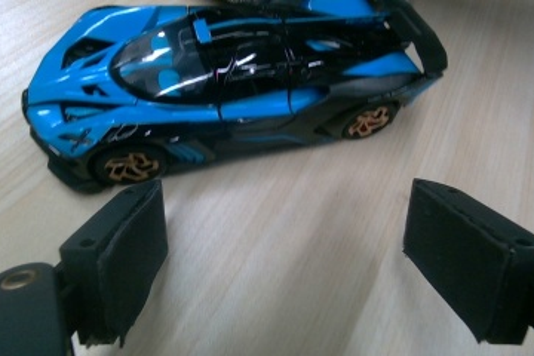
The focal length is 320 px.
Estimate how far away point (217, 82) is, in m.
0.107
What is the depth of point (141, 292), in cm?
8.1
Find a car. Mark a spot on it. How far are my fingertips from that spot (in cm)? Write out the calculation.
Where the fingertips would meet: pixel (281, 199), depth ~ 11.4 cm
Car: pixel (221, 82), depth ~ 10.7 cm
Forward = object depth - fingertip depth = 10.7 - 11.4 = -0.7 cm
Right of the fingertips ~ -2.0 cm
Down from the fingertips ~ -3.9 cm
Total distance = sqrt(forward**2 + right**2 + down**2) = sqrt((-0.7)**2 + (-2.0)**2 + (-3.9)**2) = 4.4 cm
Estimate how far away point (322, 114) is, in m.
0.115
